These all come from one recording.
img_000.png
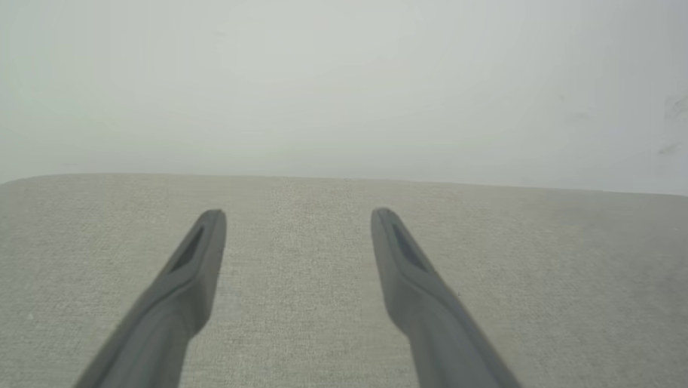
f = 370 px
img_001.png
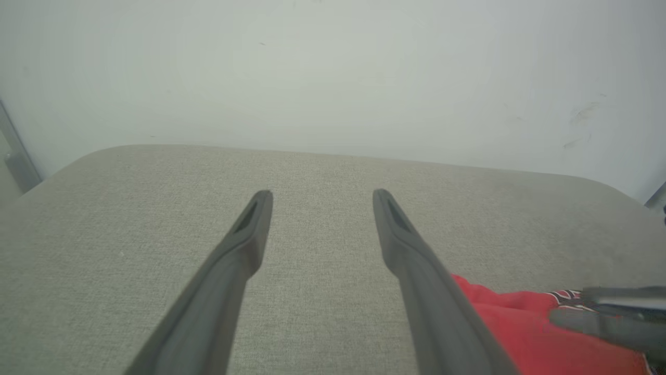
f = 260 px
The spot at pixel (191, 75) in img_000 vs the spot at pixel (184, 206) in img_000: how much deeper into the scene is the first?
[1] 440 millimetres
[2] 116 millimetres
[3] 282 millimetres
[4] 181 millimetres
4
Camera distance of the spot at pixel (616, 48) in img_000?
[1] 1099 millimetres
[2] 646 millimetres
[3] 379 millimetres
2
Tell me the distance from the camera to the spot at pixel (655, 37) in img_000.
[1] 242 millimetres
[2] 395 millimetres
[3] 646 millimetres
3
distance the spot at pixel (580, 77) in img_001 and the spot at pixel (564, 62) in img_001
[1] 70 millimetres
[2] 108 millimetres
1
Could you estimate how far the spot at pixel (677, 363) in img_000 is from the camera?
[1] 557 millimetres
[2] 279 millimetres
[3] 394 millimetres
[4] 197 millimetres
2
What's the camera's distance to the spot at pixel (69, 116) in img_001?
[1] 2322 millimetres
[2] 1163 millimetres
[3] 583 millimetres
3
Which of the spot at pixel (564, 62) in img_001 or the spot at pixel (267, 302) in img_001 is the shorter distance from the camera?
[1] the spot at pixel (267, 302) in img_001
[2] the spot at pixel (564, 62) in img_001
1
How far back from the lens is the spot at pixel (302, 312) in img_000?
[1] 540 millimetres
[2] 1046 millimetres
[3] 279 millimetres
3
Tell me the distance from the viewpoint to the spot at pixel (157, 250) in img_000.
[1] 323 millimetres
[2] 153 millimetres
1
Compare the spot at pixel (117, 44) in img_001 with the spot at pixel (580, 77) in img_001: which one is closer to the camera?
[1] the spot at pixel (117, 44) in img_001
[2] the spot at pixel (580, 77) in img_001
1
